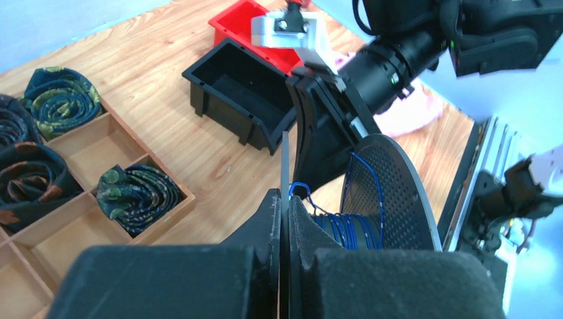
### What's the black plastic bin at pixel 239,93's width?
13 cm

